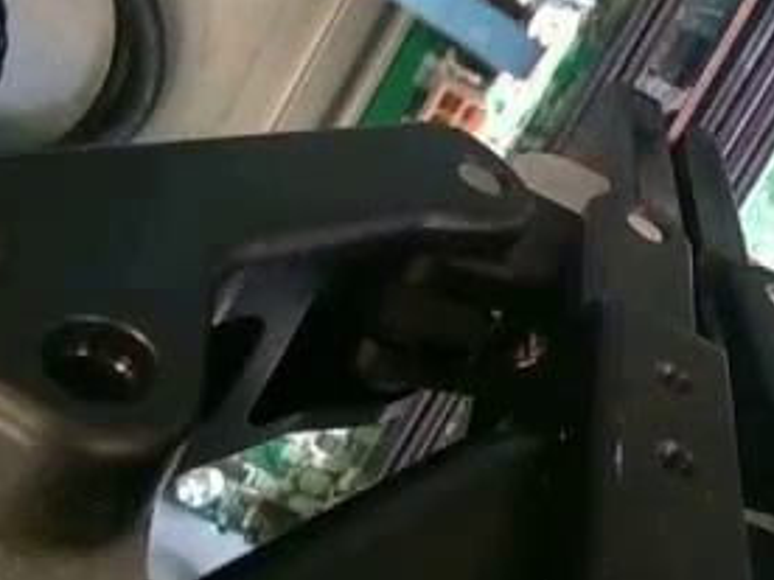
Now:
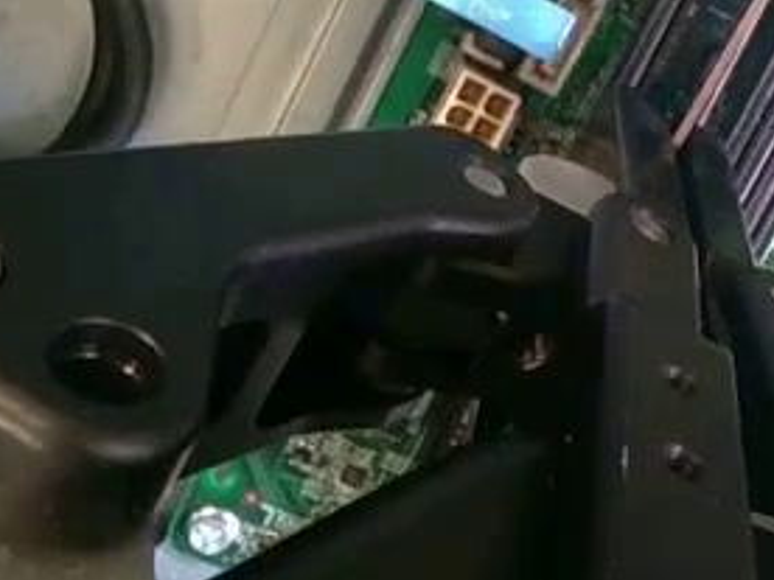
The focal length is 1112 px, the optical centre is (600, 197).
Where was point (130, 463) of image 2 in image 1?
on the gripper
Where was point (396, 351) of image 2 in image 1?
on the gripper
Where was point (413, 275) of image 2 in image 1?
on the gripper
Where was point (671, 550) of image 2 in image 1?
on the gripper
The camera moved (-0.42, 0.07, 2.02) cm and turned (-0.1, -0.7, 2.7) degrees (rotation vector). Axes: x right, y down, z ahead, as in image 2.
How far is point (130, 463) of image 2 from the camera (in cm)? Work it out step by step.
Match in image 1: it moves with the camera, so can't triangulate
Depth ~ 6.4 cm
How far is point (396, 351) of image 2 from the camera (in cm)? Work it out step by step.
Match in image 1: it moves with the camera, so can't triangulate
Depth ~ 10.8 cm
